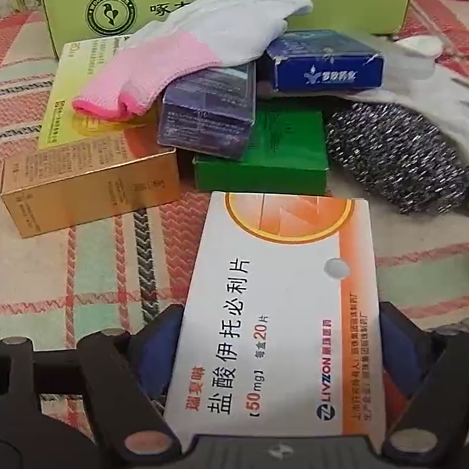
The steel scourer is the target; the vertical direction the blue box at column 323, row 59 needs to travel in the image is down.
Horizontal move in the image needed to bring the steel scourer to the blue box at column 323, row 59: left.
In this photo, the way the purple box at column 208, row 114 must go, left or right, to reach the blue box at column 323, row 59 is right.
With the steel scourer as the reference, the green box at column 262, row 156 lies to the left in the picture.
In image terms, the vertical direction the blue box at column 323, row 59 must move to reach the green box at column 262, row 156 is down.
